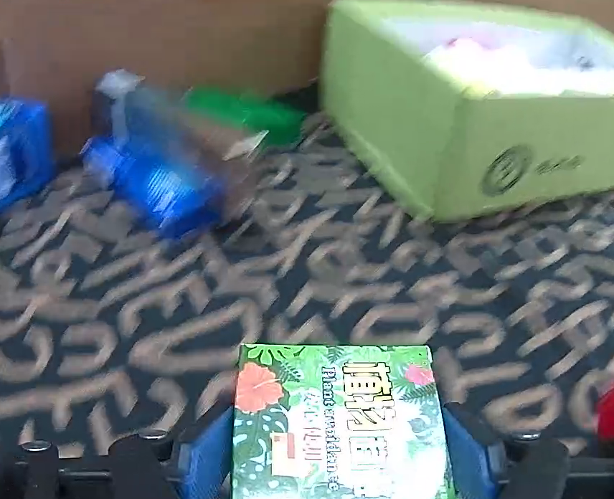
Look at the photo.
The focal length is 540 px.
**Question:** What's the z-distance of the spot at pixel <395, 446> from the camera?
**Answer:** Roughly 12.6 cm.

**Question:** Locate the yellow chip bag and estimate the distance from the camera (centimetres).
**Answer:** I can't answer that: there isn't a yellow chip bag in the photo.

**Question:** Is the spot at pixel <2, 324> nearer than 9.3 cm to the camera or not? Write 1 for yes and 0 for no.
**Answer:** 0

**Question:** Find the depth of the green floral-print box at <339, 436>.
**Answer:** About 12.8 cm from the camera.

